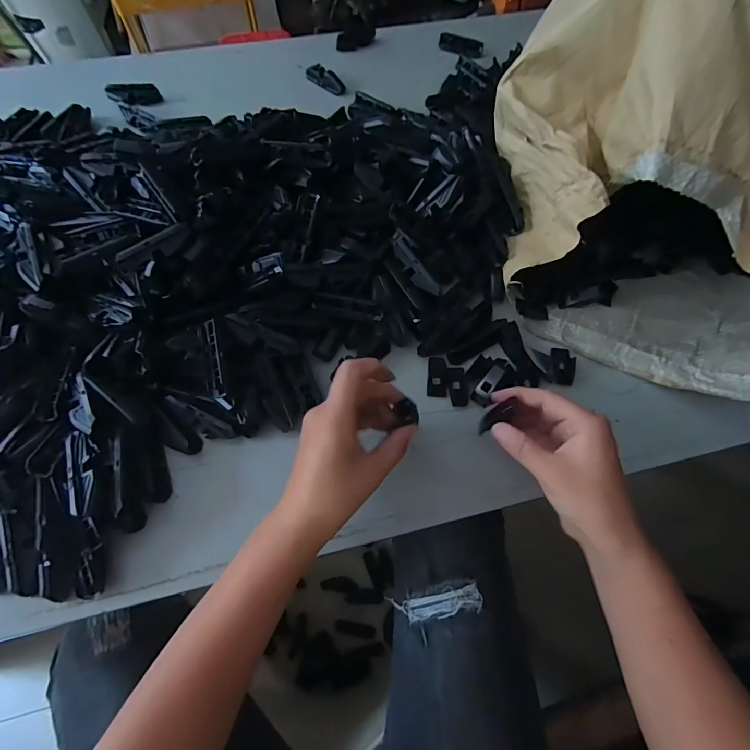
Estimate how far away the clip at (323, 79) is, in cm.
58.9
